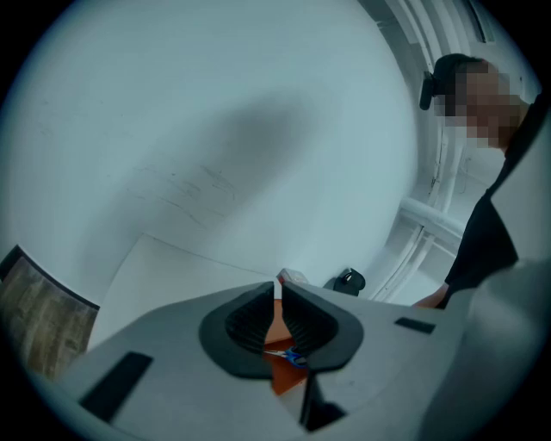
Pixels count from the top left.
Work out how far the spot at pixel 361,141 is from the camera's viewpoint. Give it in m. 0.538 m
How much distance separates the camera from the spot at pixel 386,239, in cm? 138.9 cm
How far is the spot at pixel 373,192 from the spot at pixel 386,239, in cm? 109.3 cm
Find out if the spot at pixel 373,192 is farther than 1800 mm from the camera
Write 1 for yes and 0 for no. 0
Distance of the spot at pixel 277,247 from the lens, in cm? 59.0 cm
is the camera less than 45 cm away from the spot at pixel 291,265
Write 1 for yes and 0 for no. 0
